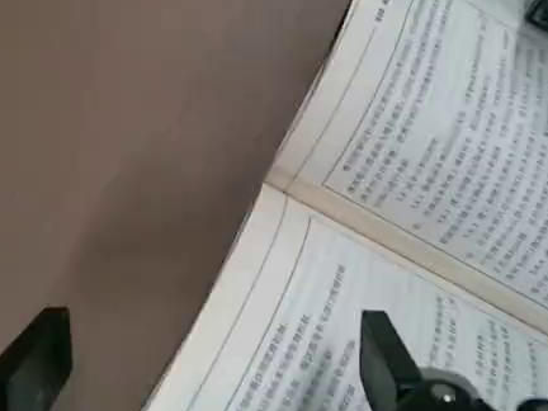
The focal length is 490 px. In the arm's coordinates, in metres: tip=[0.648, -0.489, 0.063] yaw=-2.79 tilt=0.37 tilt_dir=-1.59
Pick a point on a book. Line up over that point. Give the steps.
Book: pixel (454, 188)
Going straight down, the gripper lands at: (213, 310)
Offset right in the image ≈ 0.105 m
Offset up in the image ≈ 0.048 m
Image right, in the arm's axes = (cos(yaw), sin(yaw)) = (cos(-2.79), sin(-2.79)) = (-0.939, -0.344)
Image up, in the arm's axes = (-sin(yaw), cos(yaw)) = (0.344, -0.939)
Move = offset right × image right + offset up × image up = 0.105 × (-0.939, -0.344) + 0.048 × (0.344, -0.939) = (-0.082, -0.081) m
Goal = tip + move = (0.648, -0.489) + (-0.082, -0.081) = (0.566, -0.570) m
Length of the move = √((-0.082)² + (-0.081)²) = 0.115 m
Lined up to begin with (within 0.02 m)? 0.115 ≥ 0.02, so no
